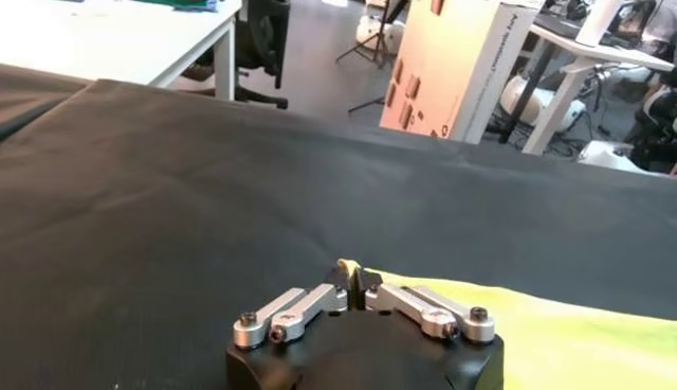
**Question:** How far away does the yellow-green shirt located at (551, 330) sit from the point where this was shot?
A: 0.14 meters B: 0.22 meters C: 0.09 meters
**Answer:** B: 0.22 meters

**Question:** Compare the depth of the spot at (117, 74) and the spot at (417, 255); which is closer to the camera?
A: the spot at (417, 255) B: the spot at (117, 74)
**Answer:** A: the spot at (417, 255)

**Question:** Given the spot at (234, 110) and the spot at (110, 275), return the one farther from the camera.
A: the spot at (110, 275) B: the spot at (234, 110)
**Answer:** B: the spot at (234, 110)

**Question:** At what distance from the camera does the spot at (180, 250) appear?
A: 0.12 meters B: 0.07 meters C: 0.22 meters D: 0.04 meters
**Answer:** C: 0.22 meters

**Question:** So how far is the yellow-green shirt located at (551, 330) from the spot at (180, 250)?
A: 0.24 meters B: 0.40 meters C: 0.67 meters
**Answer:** A: 0.24 meters

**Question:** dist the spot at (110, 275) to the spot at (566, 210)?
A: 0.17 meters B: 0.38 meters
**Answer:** B: 0.38 meters

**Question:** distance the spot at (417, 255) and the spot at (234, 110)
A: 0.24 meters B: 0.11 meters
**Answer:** A: 0.24 meters

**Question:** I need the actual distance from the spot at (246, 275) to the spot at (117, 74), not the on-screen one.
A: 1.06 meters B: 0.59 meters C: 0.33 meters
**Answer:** C: 0.33 meters

